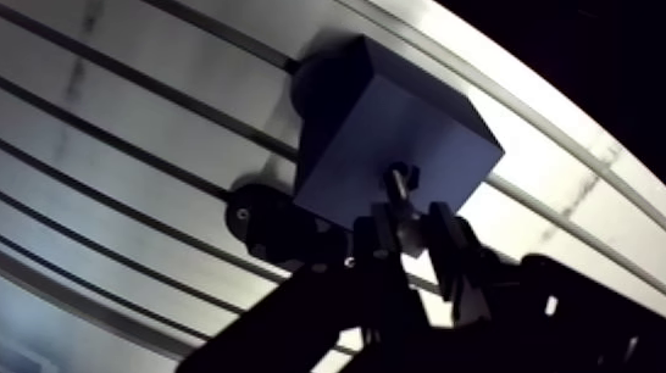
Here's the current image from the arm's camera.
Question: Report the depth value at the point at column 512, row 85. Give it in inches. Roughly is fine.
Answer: That's 10 inches.

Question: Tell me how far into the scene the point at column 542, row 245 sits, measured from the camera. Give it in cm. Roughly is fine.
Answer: Its depth is about 33 centimeters.

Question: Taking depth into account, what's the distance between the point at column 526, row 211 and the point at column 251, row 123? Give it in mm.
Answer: ~199 millimeters

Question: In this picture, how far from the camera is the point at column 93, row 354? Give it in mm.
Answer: I'd estimate 387 millimeters.

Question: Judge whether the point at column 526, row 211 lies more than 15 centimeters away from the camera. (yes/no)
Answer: yes

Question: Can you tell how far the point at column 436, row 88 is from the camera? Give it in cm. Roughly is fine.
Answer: I'd say 24 centimeters.

